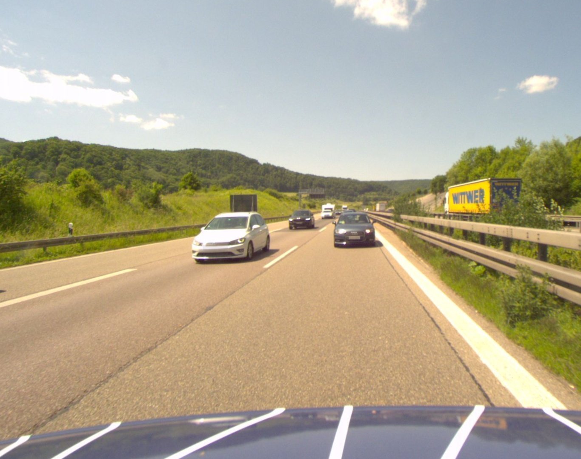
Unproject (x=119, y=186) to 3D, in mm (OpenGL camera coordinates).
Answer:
(-12725, 3381, -32321)

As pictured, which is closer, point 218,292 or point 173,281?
point 218,292

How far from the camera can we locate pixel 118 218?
2814cm

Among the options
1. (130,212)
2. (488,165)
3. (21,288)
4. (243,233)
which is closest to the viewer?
(21,288)

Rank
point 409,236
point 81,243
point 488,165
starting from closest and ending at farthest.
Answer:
point 409,236
point 81,243
point 488,165

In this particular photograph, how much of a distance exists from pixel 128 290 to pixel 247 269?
328cm

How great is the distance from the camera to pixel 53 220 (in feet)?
75.6

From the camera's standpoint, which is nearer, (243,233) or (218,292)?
(218,292)

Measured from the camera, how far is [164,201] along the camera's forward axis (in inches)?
1480

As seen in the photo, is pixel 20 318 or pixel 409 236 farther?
pixel 409 236

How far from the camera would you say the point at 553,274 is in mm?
5336

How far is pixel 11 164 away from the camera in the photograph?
21675 millimetres

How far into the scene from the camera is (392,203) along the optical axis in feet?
70.8

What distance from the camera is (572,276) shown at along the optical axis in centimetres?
509

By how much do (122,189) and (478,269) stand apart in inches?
1156

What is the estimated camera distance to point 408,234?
1446 centimetres

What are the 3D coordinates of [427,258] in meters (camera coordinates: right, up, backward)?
(3.86, -0.82, -10.32)

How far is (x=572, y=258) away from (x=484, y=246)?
15.6 feet

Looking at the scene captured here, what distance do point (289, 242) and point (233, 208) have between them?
3391 centimetres

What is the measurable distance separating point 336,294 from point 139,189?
3068 centimetres

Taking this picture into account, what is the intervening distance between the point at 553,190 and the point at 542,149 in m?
5.99

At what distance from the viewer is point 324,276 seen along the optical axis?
965 centimetres

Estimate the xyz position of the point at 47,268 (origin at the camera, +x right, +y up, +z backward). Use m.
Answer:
(-7.91, -1.27, -14.53)
